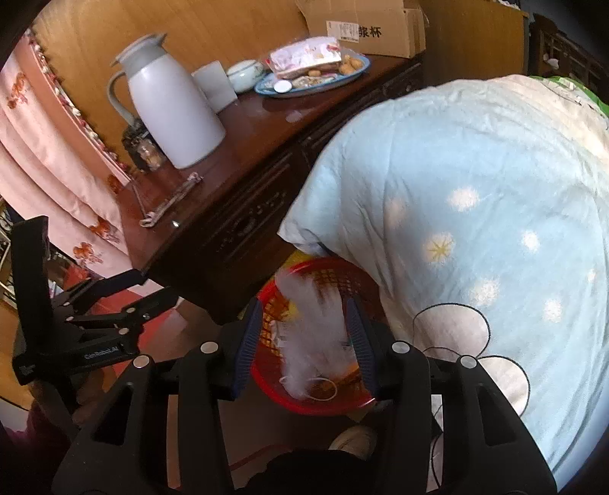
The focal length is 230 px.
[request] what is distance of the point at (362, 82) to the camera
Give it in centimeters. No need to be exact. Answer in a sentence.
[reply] The point at (362, 82) is at a depth of 46 cm.
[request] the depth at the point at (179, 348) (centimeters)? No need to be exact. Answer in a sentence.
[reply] The distance between the lens and the point at (179, 348) is 77 cm.
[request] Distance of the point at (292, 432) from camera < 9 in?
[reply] No
